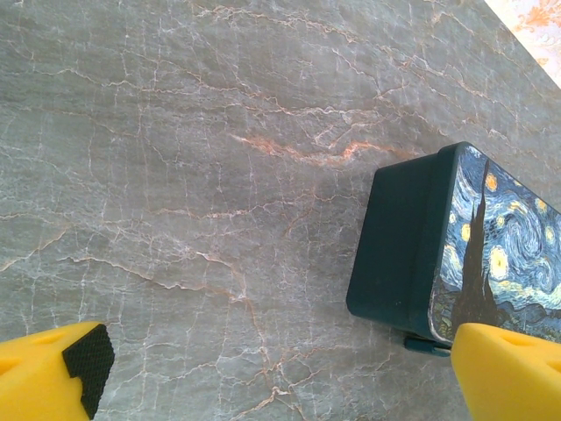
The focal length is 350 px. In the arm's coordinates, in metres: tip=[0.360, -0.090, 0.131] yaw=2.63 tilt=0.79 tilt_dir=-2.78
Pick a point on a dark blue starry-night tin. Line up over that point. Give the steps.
Dark blue starry-night tin: at (460, 245)
Going straight down, the gripper lands at: (169, 296)
Gap right in the image ≈ 0.157 m
Gap up in the image ≈ 0.027 m
Image right, in the arm's axes = (cos(yaw), sin(yaw)) = (cos(2.63), sin(2.63)) = (-0.872, 0.490)
Image up, in the arm's axes = (-sin(yaw), cos(yaw)) = (-0.490, -0.872)
Move = gap right · image right + gap up · image up = 0.157 · (-0.872, 0.490) + 0.027 · (-0.490, -0.872) = (-0.150, 0.053) m
Goal = tip + move = (0.360, -0.090) + (-0.150, 0.053) = (0.210, -0.037) m
Distance to move = √((-0.150)² + 0.053²) = 0.159 m
Lined up already (within 0.02 m)? 0.159 ≥ 0.02, so no
